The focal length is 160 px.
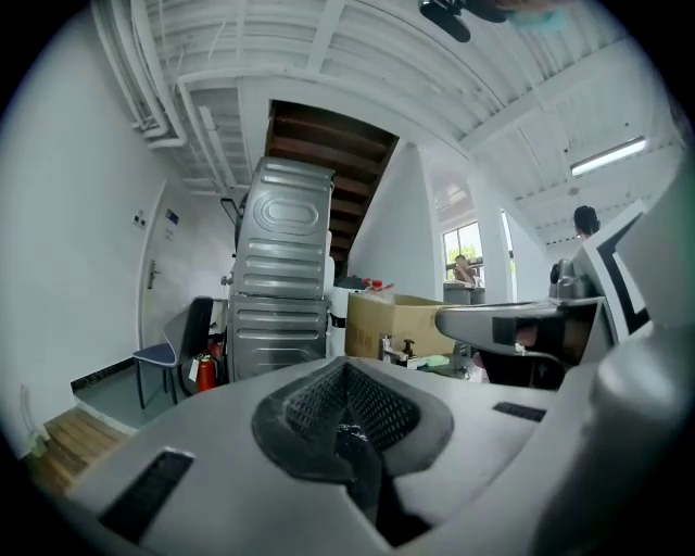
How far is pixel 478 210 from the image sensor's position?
1.480 m

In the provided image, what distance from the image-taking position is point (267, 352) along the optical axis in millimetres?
735

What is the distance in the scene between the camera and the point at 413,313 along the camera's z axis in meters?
0.734

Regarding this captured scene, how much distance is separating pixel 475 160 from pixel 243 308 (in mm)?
2518

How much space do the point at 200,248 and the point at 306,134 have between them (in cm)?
243.8

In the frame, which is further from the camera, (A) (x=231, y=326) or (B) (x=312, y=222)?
(B) (x=312, y=222)

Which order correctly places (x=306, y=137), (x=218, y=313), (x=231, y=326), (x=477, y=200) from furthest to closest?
1. (x=218, y=313)
2. (x=477, y=200)
3. (x=306, y=137)
4. (x=231, y=326)

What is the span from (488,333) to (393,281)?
5.021 ft

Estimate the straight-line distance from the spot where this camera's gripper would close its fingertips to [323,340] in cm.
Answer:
80.0

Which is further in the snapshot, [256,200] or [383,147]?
[383,147]

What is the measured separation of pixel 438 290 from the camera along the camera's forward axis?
1.134m

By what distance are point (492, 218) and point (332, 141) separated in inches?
71.59

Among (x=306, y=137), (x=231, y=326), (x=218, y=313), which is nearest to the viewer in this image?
(x=231, y=326)

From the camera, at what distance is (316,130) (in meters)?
1.224

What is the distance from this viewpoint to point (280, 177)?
841mm

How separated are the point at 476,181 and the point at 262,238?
2239 mm

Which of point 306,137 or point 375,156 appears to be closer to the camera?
point 306,137

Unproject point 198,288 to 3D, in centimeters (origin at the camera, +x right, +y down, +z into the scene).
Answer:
(-248.3, 17.5, 219.3)

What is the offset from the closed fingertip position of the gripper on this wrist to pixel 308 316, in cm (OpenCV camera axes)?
(-20.7, 14.8, 72.0)

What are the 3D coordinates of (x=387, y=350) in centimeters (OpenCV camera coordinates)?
(16.0, 29.0, 61.9)

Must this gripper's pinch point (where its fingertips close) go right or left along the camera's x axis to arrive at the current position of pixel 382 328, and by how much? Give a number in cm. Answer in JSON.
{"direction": "right", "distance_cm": 16.1}

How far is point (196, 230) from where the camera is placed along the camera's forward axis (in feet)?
6.818

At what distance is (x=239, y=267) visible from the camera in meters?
0.726

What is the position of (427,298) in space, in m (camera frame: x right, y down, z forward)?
(0.615, 0.156, 1.187)

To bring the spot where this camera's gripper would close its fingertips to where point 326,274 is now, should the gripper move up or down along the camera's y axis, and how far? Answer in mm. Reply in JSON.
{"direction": "up", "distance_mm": 74}

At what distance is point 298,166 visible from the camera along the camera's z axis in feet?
2.906

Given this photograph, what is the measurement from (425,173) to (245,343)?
1831mm
